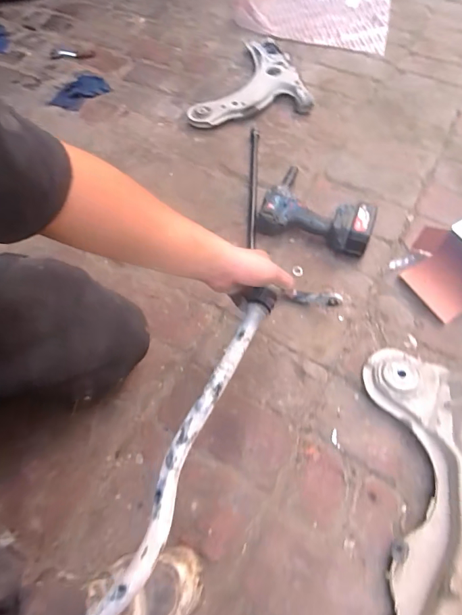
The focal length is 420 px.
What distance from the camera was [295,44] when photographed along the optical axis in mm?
1344

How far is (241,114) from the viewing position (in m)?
1.144

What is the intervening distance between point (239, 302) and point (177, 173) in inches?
22.25

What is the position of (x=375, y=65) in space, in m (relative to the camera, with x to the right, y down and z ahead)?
(0.462, -0.772, 1.285)

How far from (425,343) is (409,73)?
36.69 inches

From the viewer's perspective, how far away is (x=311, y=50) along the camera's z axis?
134.2 cm

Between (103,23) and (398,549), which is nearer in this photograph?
(398,549)

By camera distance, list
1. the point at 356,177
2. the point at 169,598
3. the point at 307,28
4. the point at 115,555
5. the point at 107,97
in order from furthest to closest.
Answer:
the point at 307,28 → the point at 107,97 → the point at 356,177 → the point at 115,555 → the point at 169,598

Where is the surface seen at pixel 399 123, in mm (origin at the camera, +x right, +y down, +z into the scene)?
(474, -520, 1144)

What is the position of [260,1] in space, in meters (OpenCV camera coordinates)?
(0.110, -1.135, 1.487)

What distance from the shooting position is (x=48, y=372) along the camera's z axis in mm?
547

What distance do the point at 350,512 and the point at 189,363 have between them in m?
0.356

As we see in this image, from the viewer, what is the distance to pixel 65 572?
630 mm

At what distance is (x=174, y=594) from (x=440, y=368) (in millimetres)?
544

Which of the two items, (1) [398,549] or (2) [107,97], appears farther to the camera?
(2) [107,97]

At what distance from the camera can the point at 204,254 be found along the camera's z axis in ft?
1.699

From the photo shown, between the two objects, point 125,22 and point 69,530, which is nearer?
point 69,530

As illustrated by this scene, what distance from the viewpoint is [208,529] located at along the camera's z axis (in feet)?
2.138

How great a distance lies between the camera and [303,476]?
0.688 meters

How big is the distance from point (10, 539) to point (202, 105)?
3.460 feet

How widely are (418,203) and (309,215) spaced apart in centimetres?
29.0

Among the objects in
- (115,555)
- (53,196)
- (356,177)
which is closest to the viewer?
(53,196)

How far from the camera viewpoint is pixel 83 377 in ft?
1.985
